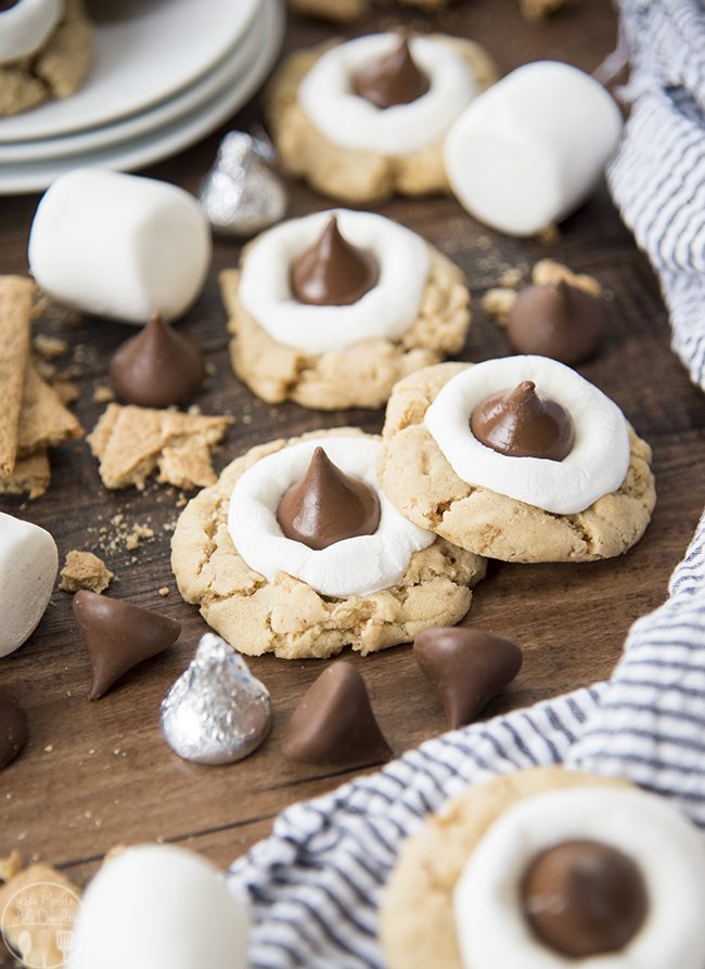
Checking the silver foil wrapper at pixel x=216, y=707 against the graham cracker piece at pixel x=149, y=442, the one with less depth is the silver foil wrapper.
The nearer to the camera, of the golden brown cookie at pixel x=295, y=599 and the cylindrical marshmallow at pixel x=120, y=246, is the golden brown cookie.
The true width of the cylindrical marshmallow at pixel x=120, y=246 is thirty-four millimetres.
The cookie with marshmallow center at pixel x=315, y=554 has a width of sixty-three millimetres.
